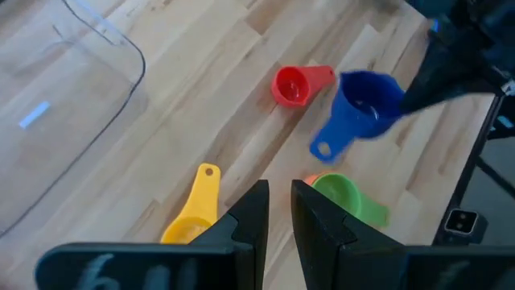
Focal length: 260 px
Q1. When the gripper slides sideways to push the red plastic cup at x=299, y=81, which side of the gripper leads, right or left, from the camera's view?
A1. right

Q2. If the picture were flipped upside down, would the red plastic cup at x=299, y=81 be below the green cup at x=333, y=184?
A2. yes

Q3. If you convert top-origin pixel y to y-up coordinates using y' = height - y, which has the larger y', the dark blue cup at x=358, y=96 or the green cup at x=333, y=184?
A3. the dark blue cup

Q4. Which way should the dark blue cup at x=358, y=96 slide to get farther from the centre of the photo, right or left?
A4. right

